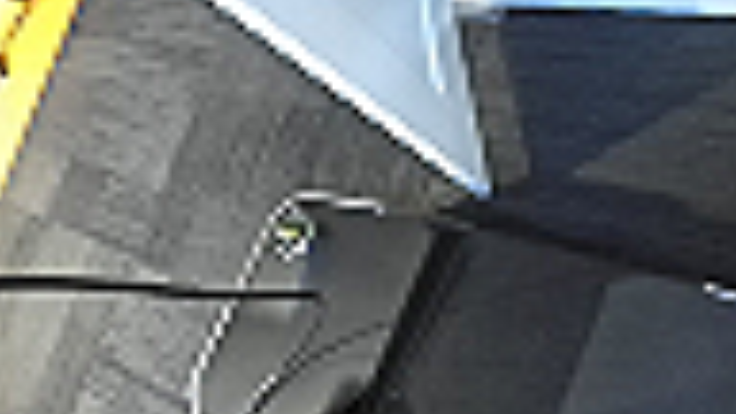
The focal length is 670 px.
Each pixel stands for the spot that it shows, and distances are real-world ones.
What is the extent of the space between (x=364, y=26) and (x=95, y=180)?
98.9 cm

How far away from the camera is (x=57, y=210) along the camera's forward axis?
1583mm

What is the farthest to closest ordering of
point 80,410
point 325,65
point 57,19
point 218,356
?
1. point 57,19
2. point 80,410
3. point 218,356
4. point 325,65

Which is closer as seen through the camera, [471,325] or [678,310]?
[678,310]

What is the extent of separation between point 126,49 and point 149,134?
0.27 meters

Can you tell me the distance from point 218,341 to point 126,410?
23.42 inches

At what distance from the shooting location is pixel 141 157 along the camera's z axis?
1468 millimetres

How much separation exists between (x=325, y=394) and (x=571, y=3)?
0.69m

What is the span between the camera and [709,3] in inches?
34.67

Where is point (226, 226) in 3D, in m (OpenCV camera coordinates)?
(-0.260, 0.036, 1.265)

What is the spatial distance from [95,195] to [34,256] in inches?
8.79

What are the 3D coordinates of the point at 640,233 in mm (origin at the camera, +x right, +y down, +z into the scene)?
(359, 35, 852)

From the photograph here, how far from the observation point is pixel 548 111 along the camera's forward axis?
0.98 meters

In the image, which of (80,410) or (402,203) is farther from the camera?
(80,410)

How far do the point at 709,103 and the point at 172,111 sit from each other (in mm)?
1050

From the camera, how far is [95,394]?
1.33 metres

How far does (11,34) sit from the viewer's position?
1.91 meters

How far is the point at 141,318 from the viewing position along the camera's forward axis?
51.85 inches

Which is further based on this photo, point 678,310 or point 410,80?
point 410,80

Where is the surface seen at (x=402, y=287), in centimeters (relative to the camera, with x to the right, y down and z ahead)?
(3.8, 8.5, 70.0)

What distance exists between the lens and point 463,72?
1.04 meters

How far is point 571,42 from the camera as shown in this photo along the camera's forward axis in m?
0.99

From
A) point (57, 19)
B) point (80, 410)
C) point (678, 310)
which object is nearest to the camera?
point (678, 310)
